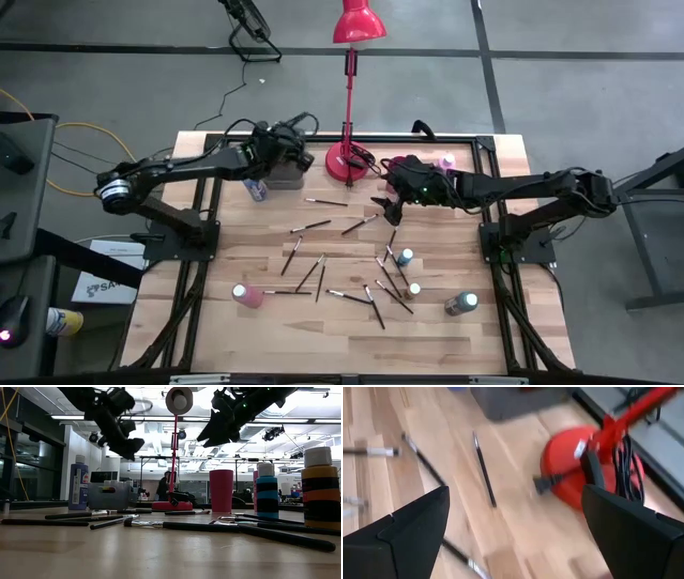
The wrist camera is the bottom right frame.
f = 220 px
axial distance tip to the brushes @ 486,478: 19.9 cm
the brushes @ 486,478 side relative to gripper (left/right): Left
